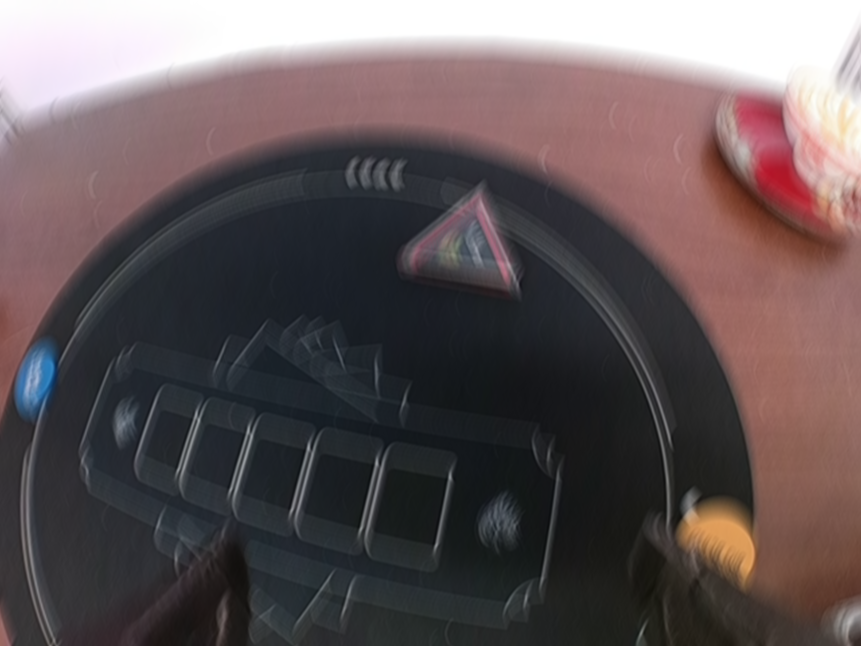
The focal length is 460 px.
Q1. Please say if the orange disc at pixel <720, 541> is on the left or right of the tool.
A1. Right

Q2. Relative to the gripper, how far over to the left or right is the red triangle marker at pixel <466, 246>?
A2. Right: 14 millimeters

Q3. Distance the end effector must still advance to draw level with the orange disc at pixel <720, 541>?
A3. 53 millimeters

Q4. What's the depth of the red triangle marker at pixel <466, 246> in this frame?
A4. 260 millimeters

